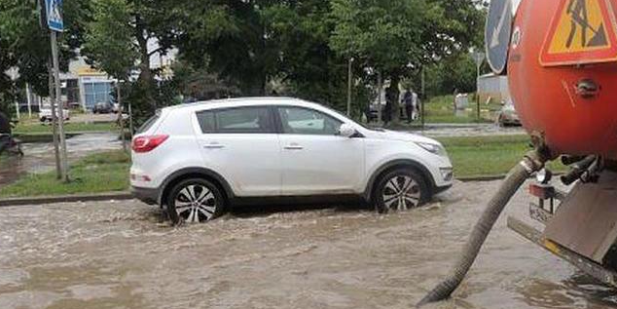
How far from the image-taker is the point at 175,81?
28.4m

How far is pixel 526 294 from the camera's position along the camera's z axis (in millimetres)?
6067

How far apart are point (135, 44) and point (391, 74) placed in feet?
30.3

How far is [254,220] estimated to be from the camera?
9.56 meters

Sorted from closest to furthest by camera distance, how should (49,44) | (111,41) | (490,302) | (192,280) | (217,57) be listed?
1. (490,302)
2. (192,280)
3. (49,44)
4. (111,41)
5. (217,57)

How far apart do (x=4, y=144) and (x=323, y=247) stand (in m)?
14.1

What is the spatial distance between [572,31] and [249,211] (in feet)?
20.6

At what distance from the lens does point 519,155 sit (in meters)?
15.4

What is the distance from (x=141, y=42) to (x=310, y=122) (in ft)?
61.5

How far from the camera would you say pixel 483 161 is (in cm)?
1424

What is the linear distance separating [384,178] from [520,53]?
4534 mm

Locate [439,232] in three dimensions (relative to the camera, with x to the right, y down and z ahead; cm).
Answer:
(151, 90, 857)

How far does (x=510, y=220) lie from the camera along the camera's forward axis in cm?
645

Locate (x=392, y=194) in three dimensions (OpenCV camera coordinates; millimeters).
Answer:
(1115, 528, 9875)

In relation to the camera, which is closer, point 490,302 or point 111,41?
point 490,302

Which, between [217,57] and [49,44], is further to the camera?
[217,57]

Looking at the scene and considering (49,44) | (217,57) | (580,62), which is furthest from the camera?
(217,57)

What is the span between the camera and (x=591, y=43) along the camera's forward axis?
4561mm

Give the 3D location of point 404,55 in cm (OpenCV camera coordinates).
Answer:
(243, -252, 1882)

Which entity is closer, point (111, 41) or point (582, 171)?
point (582, 171)

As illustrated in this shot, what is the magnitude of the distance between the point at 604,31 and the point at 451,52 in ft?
82.8

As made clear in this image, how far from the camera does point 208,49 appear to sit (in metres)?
27.3

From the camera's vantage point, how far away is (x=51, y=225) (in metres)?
9.93
